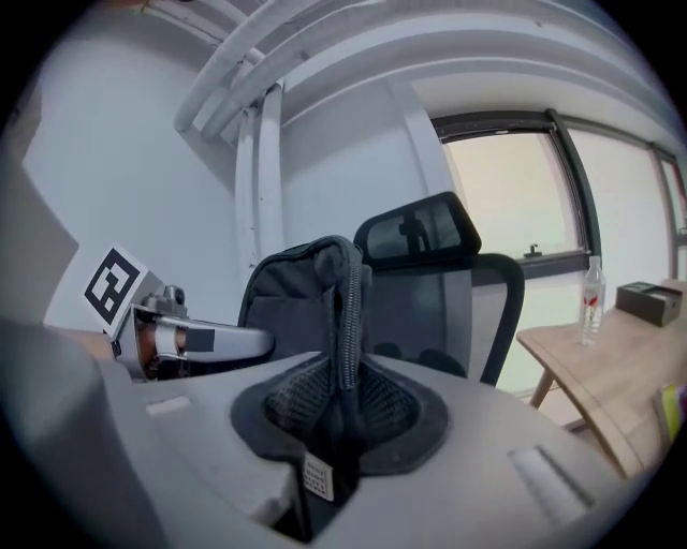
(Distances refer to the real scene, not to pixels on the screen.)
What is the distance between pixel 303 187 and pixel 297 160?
0.172 m

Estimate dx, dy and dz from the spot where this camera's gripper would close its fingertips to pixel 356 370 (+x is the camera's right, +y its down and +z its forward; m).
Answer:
(0.014, 0.005, -0.018)

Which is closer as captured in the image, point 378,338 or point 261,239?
point 378,338

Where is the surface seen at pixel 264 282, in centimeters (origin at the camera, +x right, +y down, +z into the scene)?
(-8.3, 1.0, 15.9)

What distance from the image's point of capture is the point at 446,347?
348 millimetres

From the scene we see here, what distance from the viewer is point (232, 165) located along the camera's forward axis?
33.15 inches

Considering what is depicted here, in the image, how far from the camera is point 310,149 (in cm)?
69.6

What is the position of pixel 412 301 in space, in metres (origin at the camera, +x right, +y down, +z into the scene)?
(0.189, 0.081, 0.428)

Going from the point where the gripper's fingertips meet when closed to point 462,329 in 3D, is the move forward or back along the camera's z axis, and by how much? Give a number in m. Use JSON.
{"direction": "forward", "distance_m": 0.240}

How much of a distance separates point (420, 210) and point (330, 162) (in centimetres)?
49.6

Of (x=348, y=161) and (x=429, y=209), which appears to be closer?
(x=429, y=209)

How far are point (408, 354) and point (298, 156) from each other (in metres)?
0.992

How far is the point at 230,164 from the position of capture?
828 millimetres

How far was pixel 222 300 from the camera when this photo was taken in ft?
2.575

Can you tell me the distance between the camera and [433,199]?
37.5cm

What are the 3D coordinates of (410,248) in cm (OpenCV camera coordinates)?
(18.9, -7.0, 44.5)

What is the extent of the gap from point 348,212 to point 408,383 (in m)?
0.652

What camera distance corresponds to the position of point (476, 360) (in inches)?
11.15

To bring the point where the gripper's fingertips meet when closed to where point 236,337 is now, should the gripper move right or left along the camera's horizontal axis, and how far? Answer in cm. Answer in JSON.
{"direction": "left", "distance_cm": 8.2}

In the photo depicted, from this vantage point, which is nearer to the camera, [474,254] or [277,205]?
[474,254]

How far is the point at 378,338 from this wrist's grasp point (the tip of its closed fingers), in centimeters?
41.7

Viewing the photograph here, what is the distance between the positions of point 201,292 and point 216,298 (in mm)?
91

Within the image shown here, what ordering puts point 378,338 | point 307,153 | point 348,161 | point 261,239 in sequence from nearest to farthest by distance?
point 378,338 → point 261,239 → point 348,161 → point 307,153

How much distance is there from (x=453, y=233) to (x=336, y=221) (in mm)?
463

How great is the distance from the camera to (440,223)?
14.19 inches

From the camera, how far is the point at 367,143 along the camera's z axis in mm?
573

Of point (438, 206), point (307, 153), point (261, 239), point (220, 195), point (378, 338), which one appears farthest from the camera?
point (220, 195)
